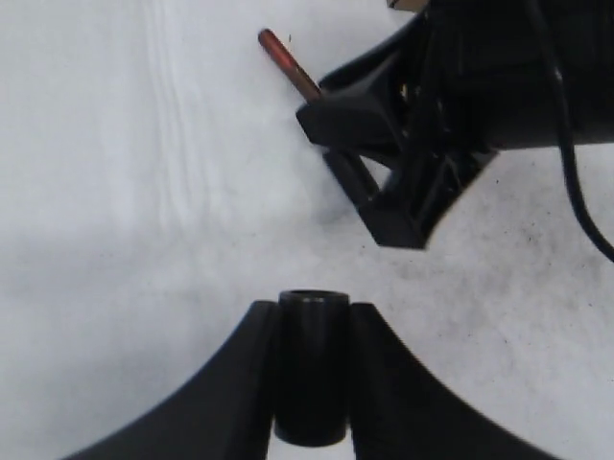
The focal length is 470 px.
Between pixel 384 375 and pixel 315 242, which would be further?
pixel 315 242

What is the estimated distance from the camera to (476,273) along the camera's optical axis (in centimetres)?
30.6

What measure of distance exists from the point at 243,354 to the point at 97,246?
0.14 metres

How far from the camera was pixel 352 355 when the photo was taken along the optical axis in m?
0.10

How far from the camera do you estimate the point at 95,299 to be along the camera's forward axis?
202mm

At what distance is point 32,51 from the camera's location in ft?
0.71

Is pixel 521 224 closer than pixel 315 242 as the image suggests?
No

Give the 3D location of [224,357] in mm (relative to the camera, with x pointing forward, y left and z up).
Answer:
(87, 15, -27)

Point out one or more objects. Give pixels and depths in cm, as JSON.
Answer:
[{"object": "black sleeve", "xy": [312, 374], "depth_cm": 10.5}]

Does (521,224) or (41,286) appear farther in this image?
(521,224)

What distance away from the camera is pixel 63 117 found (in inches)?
8.46

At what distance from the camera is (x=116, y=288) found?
0.21 meters

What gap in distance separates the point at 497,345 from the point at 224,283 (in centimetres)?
18.0

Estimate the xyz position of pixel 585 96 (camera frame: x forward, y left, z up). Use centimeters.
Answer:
(15.4, -8.9, 3.6)

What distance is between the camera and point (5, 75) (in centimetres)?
20.8

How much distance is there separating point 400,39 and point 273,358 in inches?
6.59

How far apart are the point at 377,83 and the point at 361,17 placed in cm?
13.9

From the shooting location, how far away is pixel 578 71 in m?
0.15
